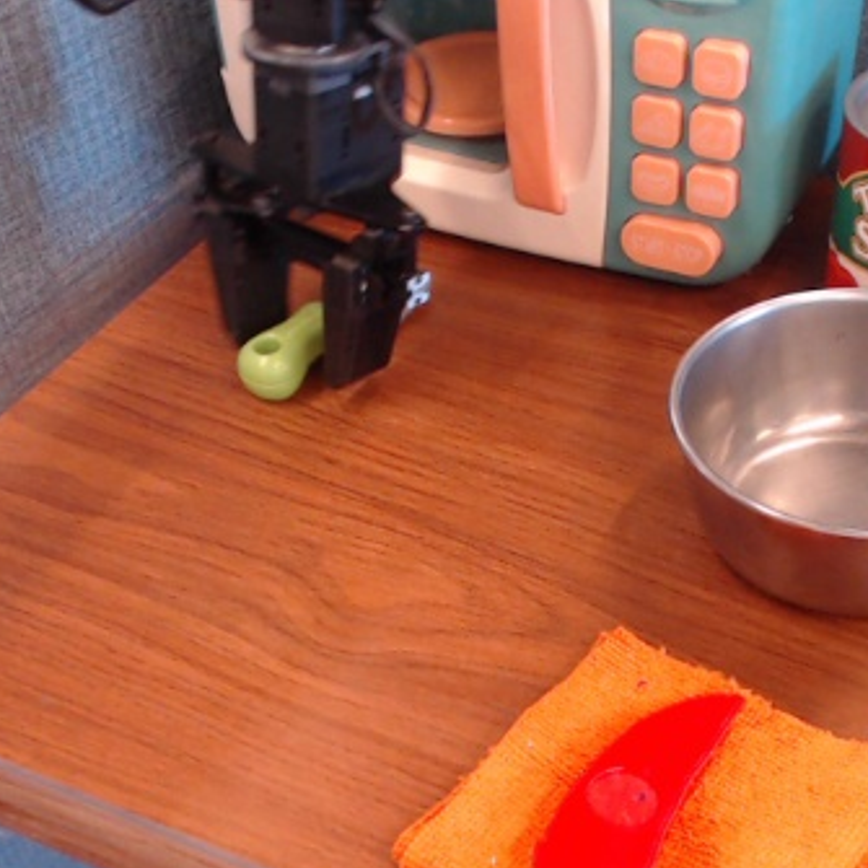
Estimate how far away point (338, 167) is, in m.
0.52
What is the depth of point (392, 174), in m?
0.54
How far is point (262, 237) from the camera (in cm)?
54.9
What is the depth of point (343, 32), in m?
0.50
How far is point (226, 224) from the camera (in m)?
0.54
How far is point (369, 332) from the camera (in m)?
0.55
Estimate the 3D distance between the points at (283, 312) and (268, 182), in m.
0.07
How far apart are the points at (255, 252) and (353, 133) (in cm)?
6.4
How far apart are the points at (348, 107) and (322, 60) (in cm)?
2.4
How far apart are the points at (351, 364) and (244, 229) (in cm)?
6.2
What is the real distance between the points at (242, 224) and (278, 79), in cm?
6.1
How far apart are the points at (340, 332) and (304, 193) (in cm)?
4.7
